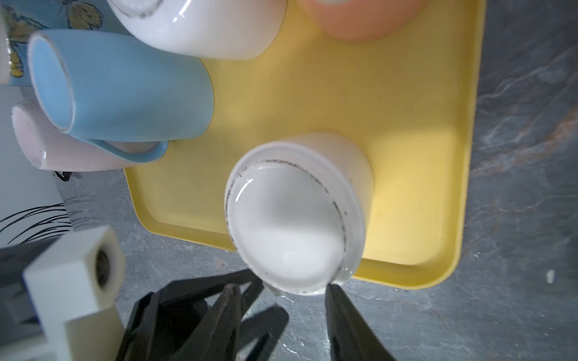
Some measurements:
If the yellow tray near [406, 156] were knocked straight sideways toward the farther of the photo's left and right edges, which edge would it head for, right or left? Left.
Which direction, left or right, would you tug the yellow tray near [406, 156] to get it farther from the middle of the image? Right.
